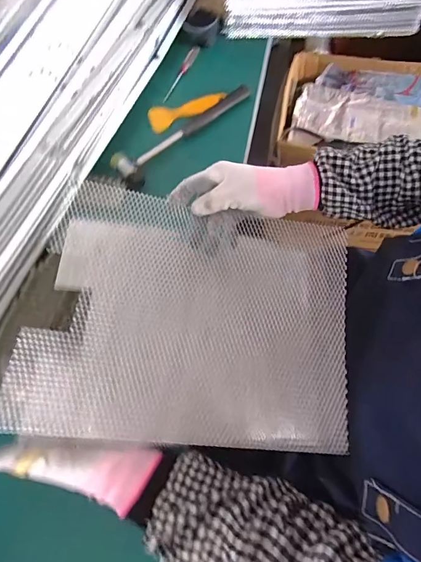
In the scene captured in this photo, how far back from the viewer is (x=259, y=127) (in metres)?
1.072

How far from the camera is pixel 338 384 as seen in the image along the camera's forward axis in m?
0.418

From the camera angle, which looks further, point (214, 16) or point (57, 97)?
point (214, 16)

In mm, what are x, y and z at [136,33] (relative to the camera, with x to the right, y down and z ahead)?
(-113, -389, 563)

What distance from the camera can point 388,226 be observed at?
1.417ft

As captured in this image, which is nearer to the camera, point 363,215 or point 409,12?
point 363,215

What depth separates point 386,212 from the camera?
434 millimetres

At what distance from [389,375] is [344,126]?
576 mm

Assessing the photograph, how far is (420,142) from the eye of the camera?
1.290 feet

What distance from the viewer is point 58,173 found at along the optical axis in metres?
0.523

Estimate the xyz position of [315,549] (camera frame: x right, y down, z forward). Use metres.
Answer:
(0.088, 0.212, 0.322)

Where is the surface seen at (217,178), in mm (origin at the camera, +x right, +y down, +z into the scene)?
(10, -123, 430)

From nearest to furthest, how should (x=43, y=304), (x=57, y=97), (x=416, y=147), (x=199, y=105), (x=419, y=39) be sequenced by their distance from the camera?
1. (x=416, y=147)
2. (x=43, y=304)
3. (x=57, y=97)
4. (x=199, y=105)
5. (x=419, y=39)

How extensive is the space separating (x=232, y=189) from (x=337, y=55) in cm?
53.8

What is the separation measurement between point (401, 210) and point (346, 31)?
37.3 cm

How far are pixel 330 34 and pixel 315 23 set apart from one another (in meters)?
0.036

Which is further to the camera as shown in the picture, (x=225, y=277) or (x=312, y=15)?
(x=312, y=15)

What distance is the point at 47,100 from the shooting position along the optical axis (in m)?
0.547

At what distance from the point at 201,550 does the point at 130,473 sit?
9.6 centimetres

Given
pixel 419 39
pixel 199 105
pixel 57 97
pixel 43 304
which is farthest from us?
pixel 419 39

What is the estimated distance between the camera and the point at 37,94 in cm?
53.9

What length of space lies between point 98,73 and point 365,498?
618 millimetres

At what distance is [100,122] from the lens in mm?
530
